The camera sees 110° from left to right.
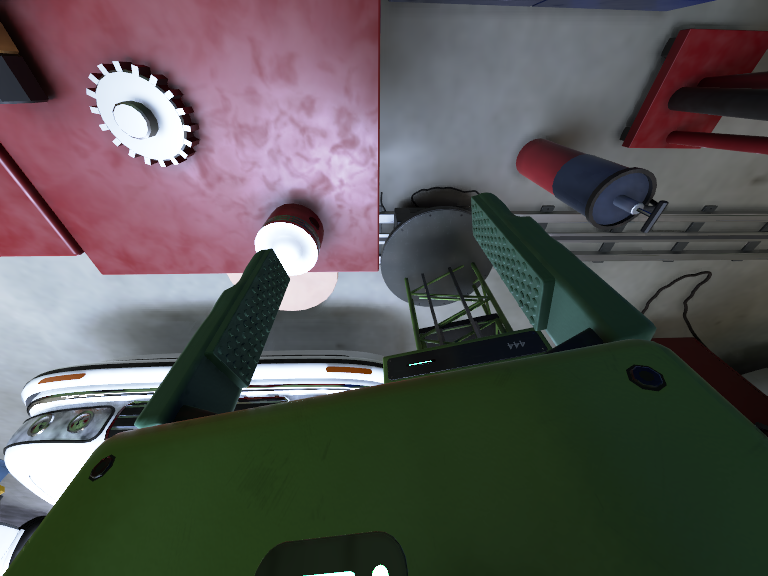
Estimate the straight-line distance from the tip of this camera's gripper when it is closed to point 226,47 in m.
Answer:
0.32

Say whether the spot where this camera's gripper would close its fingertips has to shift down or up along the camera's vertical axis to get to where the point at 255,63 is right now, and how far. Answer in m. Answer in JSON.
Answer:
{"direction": "up", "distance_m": 0.223}

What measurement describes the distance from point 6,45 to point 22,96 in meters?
0.04

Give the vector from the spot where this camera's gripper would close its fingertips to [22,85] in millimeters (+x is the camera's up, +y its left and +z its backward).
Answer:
(182, 364, -131)

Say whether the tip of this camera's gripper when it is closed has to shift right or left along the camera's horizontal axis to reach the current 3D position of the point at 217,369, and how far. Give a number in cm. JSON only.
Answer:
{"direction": "left", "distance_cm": 5.2}

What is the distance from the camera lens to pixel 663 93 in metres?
0.95

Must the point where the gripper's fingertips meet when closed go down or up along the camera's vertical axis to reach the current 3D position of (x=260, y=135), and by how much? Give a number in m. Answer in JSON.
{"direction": "up", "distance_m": 0.168}

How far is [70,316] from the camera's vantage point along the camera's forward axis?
1581 millimetres

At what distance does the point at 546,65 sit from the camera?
0.96 m

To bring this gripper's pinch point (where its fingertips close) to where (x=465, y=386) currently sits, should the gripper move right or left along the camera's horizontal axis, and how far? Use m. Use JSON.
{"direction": "right", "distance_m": 0.020}

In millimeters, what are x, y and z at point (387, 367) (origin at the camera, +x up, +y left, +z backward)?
(-178, -8, -604)

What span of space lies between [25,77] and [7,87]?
0.066 feet

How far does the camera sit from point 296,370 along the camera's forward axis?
122.4cm

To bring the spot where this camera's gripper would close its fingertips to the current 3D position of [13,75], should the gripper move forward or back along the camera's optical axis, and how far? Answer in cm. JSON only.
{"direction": "forward", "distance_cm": 12.5}

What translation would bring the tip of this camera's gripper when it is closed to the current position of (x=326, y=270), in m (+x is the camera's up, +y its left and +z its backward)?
(0.006, 0.094, -0.327)

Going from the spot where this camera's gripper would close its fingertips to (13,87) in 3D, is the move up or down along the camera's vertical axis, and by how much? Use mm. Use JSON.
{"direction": "up", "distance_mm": 177}

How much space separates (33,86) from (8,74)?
0.02m

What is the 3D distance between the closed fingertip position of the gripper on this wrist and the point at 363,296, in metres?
1.45

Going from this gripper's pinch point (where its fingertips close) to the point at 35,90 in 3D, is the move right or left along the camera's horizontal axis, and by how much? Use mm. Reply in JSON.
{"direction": "left", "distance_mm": 364}

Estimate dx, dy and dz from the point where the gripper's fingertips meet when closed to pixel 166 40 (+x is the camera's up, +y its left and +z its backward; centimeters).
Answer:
(23.5, 22.3, -13.9)
